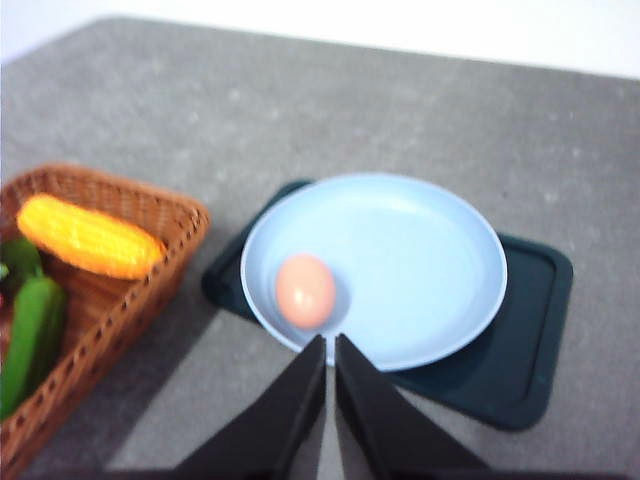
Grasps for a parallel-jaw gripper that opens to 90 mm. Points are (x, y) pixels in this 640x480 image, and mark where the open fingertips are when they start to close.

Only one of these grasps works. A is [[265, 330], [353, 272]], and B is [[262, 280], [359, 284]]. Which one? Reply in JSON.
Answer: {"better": "B", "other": "blocked"}

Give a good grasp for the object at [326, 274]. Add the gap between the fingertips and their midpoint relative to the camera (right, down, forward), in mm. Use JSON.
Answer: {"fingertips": [[265, 300], [349, 306]], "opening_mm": 63, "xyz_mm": [-16, 48, 334]}

